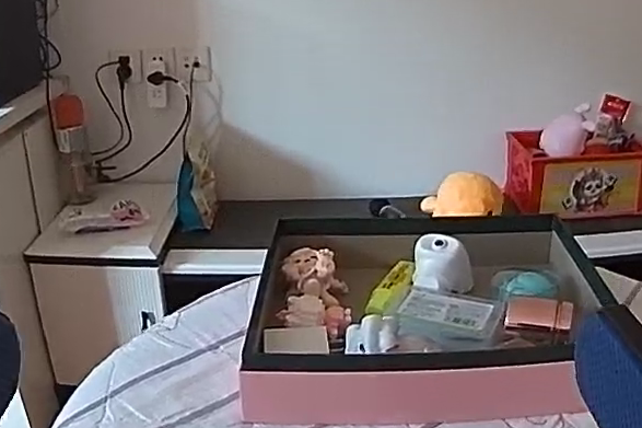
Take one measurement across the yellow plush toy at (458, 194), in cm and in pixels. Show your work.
Actual size ≈ 14.7 cm
Edge pixels: (435, 194), (502, 194)
Size in pixels = 502 − 435 = 67 px
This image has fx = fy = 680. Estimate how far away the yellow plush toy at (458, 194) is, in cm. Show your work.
Distance = focal length × actual size / size in pixels = 680 × 14.7 / 67 = 149.2 cm
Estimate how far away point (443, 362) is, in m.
0.419
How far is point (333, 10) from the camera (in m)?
1.600
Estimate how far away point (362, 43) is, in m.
1.614
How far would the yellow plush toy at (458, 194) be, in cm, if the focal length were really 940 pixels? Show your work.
Distance = focal length × actual size / size in pixels = 940 × 14.7 / 67 = 206.2 cm
